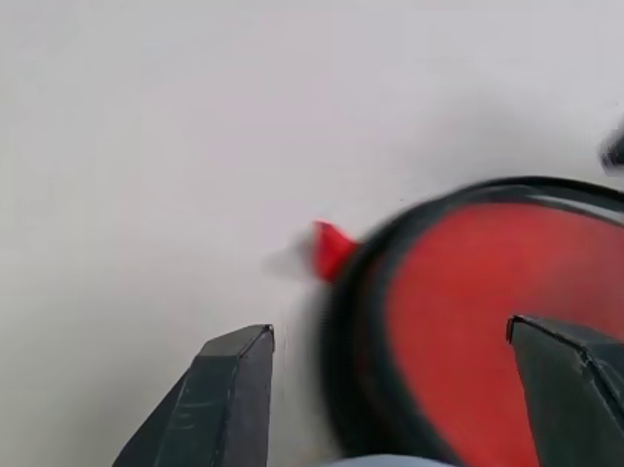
Q1. depth from camera for pixel (426,223)
A1. Approx. 22.4 centimetres

Q2. How far is pixel (277,249) from me, looking through this camera?
A2. Approx. 23.6 centimetres

Q3. how far is pixel (277,249) from pixel (620,420) in real life
A3. Approx. 17.8 centimetres

Q4. distance from camera to pixel (264,357)?
A4. Approx. 9.4 centimetres

